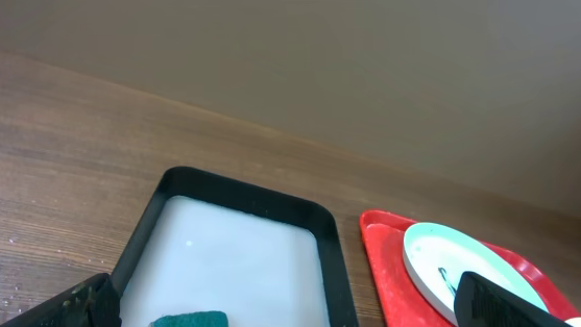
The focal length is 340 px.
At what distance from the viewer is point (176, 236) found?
12.56 inches

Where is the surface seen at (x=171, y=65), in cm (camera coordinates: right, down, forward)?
(-19.2, -15.9, 54.9)

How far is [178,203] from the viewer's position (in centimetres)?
35.8

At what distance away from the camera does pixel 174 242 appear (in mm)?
312

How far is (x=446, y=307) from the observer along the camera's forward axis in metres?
0.345

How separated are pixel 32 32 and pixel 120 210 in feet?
1.222

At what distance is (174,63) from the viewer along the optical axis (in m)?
0.548

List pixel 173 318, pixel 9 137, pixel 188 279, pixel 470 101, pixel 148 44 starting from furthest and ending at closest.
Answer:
pixel 470 101 → pixel 148 44 → pixel 9 137 → pixel 188 279 → pixel 173 318

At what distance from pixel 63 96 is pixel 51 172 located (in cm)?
18.1

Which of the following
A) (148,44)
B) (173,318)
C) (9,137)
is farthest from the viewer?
(148,44)

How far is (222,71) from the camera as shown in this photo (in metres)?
0.562

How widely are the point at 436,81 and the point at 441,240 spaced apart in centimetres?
28.8

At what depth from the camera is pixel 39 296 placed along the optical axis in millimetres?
234

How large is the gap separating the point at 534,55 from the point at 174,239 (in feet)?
2.164

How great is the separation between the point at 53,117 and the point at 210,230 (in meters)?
0.259

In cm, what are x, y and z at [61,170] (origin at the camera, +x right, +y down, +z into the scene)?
(-23.8, 0.7, 34.6)

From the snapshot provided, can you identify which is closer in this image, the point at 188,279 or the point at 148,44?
the point at 188,279

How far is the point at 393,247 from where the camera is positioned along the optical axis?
431mm

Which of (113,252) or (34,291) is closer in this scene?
(34,291)

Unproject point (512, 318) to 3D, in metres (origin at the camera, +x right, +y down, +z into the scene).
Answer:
(0.048, 0.033, 0.071)

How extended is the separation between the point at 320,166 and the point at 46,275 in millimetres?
397

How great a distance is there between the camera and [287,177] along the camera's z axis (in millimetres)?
492
